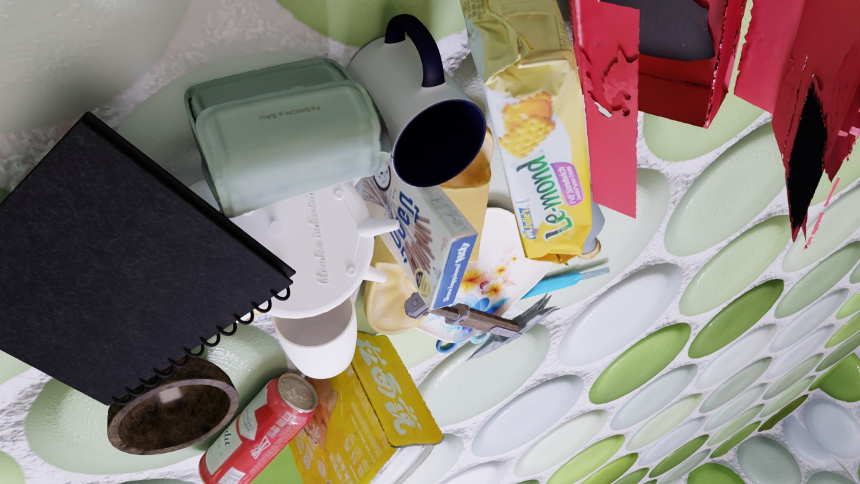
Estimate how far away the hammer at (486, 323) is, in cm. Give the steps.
Opposite edges: (429, 312), (558, 309)
Physical size across the line of sight ≈ 15.0 cm
Size in the image = √((558 − 429)² + (312 − 309)²) = 129 px
Focal length ≈ 620 px
Distance from the camera = focal length × physical size ÷ size in the image = 620 × 15.0 ÷ 129 = 72.1 cm
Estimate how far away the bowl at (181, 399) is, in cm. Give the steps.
Opposite edges: (118, 449), (229, 377)
Physical size across the line of sight ≈ 13.3 cm
Size in the image = √((229 − 118)² + (449 − 377)²) = 132 px
Distance from the camera = focal length × physical size ÷ size in the image = 620 × 13.3 ÷ 132 = 62.5 cm
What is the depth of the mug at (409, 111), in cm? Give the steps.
Opposite edges: (372, 41), (459, 174)
Physical size across the line of sight ≈ 12.1 cm
Size in the image = √((459 − 372)² + (174 − 41)²) = 159 px
Distance from the camera = focal length × physical size ÷ size in the image = 620 × 12.1 ÷ 159 = 47.2 cm
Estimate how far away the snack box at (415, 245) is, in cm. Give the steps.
Opposite edges: (368, 177), (452, 303)
Physical size across the line of sight ≈ 12.9 cm
Size in the image = √((452 − 368)² + (303 − 177)²) = 151 px
Distance from the camera = focal length × physical size ÷ size in the image = 620 × 12.9 ÷ 151 = 53.0 cm
